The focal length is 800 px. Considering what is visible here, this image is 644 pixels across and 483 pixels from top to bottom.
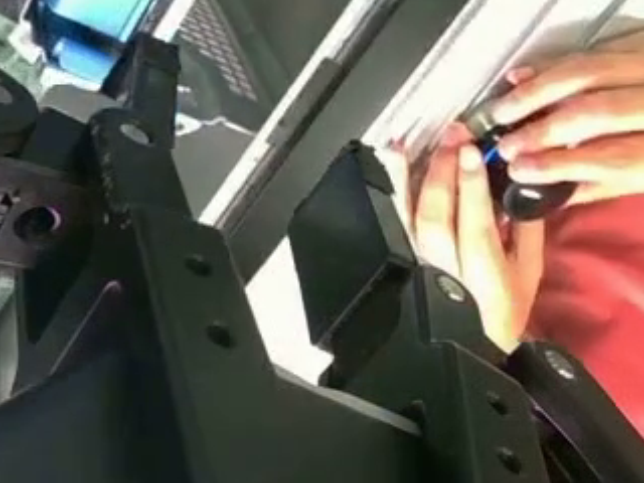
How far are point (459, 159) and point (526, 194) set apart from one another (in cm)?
4.2

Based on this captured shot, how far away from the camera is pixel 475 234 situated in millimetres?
492

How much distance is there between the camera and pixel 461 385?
0.094 meters

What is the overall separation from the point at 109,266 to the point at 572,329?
0.755 meters

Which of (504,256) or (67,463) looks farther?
(504,256)

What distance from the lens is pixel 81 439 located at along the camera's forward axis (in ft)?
0.228

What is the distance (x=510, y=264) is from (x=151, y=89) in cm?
42.3

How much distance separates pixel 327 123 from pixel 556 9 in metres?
0.281

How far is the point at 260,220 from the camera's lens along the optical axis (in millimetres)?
252

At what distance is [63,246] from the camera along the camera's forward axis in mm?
106

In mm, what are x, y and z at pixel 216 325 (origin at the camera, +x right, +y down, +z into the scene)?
(-11, 8, 80)

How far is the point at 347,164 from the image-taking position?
5.90 inches

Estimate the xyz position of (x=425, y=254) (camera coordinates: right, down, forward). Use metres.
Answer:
(0.062, 0.007, 0.509)

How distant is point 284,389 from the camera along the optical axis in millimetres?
84

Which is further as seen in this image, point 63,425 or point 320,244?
point 320,244

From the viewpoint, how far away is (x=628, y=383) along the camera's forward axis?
74.3 cm

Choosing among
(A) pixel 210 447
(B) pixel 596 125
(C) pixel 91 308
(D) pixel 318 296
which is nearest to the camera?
(A) pixel 210 447

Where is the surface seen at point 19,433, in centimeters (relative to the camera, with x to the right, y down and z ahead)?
(-2.6, 1.7, 6.6)

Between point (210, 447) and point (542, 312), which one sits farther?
point (542, 312)

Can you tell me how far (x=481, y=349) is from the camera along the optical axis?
0.118m

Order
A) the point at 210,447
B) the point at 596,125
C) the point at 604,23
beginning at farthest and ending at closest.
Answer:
the point at 604,23 → the point at 596,125 → the point at 210,447

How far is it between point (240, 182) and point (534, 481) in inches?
6.76
